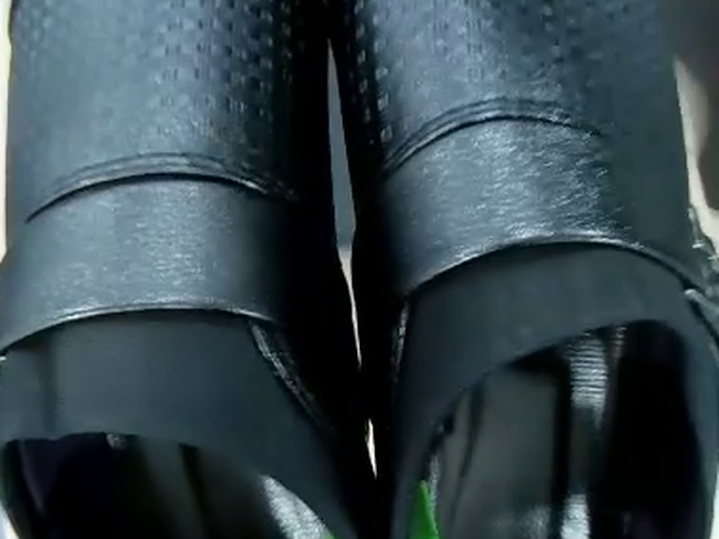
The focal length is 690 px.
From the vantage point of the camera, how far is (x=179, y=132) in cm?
12.1

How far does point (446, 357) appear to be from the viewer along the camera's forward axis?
0.366ft

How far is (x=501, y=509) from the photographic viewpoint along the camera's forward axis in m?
0.144

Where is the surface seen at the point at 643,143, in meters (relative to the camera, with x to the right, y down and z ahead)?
(0.054, -0.025, 0.124)

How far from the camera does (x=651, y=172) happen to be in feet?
0.399

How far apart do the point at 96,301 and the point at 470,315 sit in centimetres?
6.0

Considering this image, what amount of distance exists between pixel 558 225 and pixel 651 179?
0.081 ft

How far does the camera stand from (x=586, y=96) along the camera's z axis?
0.124 meters

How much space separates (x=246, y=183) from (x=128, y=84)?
0.102ft

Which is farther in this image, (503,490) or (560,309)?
(503,490)

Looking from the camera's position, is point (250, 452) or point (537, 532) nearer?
point (250, 452)

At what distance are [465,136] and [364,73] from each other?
0.030 m

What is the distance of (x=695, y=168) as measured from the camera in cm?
42.6

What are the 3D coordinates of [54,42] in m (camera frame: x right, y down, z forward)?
(-0.064, -0.049, 0.131)

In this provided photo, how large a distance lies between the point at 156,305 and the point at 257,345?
0.017m

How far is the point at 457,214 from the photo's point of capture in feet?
0.388

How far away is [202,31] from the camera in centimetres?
12.9

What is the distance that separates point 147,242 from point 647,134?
0.095 metres

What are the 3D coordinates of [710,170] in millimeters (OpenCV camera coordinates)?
(228, -69, 410)

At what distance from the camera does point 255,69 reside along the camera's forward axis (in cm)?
13.2

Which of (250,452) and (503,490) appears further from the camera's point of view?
(503,490)
